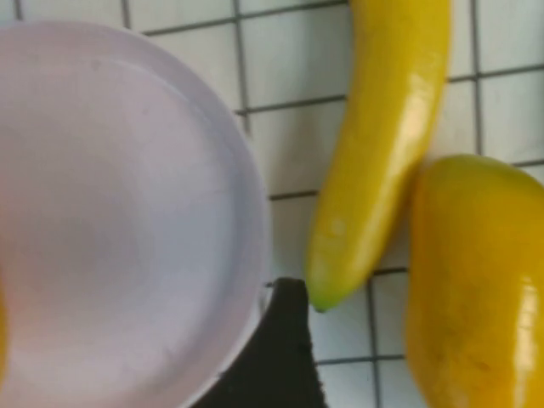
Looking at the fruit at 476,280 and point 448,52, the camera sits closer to the fruit at 476,280.
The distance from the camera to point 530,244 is 16.5cm.
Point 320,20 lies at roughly 22.2cm from the camera.
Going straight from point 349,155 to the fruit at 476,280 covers 6.5cm.
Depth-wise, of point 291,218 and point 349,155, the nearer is point 349,155.
